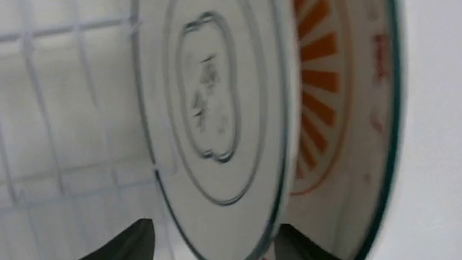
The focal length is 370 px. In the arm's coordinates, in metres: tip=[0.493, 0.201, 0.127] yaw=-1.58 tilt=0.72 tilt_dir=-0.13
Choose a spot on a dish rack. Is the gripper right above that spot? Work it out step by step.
Dish rack: pixel (34, 164)
Going straight down, the gripper lands at: (194, 180)
Error right in the image ~ -0.117 m
Error up in the image ~ 0.015 m
Image right, in the arm's axes = (cos(yaw), sin(yaw)) = (cos(-1.58), sin(-1.58)) = (-0.009, -1.000)
Image up, in the arm's axes = (-sin(yaw), cos(yaw)) = (1.000, -0.009)
Move = error right * image right + error up * image up = -0.117 * (-0.009, -1.000) + 0.015 * (1.000, -0.009) = (0.016, 0.117) m
Target = tip + move = (0.493, 0.201) + (0.016, 0.117) = (0.509, 0.318) m
Distance to move = sqrt(0.016**2 + 0.117**2) = 0.118 m
Lined up (within 0.02 m)? 0.118 >= 0.02, so no
